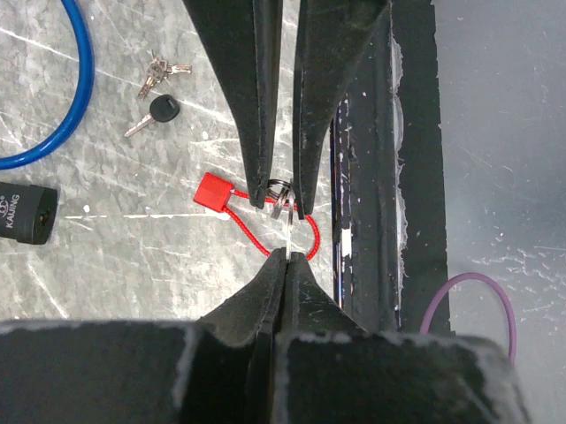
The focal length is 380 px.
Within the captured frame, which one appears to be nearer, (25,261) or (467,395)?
(467,395)

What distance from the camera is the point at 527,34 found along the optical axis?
16.86 inches

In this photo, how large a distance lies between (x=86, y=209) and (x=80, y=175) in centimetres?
3.6

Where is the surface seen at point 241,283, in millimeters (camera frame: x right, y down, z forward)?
(-42, 76, 406)

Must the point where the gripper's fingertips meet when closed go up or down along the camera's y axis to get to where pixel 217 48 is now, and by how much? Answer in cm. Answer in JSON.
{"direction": "up", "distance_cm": 5.6}

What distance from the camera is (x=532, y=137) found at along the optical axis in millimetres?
421

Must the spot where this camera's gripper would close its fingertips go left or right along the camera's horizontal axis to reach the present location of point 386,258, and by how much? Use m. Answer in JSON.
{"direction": "right", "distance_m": 0.110}

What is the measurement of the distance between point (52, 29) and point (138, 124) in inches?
5.33

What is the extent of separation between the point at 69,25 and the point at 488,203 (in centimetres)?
49.3

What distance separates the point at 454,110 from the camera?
419 millimetres

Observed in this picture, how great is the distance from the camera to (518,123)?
0.422m

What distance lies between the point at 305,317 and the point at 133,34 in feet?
1.405

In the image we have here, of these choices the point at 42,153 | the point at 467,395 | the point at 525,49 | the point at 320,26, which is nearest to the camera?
the point at 467,395

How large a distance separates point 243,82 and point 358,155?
335mm

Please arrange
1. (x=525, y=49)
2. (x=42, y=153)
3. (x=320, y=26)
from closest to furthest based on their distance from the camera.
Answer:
(x=320, y=26) < (x=42, y=153) < (x=525, y=49)

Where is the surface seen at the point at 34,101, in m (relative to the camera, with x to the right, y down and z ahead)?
(-0.256, -0.115, 0.409)

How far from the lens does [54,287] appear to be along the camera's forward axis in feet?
1.311

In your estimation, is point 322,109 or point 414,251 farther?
point 414,251

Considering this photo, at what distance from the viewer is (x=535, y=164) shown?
0.420 m

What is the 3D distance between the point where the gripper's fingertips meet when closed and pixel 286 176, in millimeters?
269

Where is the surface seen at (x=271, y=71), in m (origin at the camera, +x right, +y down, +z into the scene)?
(-0.003, -0.037, 0.101)

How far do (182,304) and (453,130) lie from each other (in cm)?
35.1

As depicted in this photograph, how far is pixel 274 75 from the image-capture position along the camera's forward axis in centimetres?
10.4

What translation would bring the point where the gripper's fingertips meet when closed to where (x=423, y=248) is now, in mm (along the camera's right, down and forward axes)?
(150, 22, 259)

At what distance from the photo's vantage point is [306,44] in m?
0.085

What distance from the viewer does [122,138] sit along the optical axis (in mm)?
410

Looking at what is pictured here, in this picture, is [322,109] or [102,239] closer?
[322,109]
